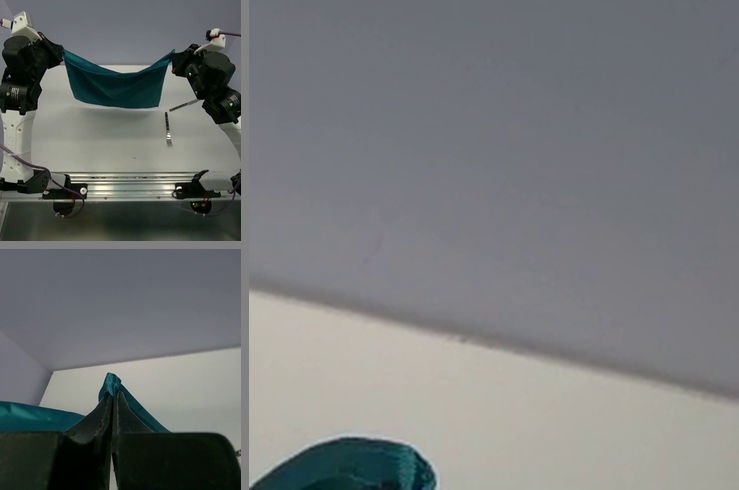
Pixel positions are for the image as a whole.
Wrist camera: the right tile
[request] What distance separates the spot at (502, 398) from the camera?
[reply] about 83.3 cm
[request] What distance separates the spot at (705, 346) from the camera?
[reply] about 89.3 cm
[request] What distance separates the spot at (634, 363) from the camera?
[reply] about 90.9 cm
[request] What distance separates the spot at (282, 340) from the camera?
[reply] about 75.9 cm
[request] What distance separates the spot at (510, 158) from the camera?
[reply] about 69.1 cm
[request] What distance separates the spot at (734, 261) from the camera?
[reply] about 79.8 cm
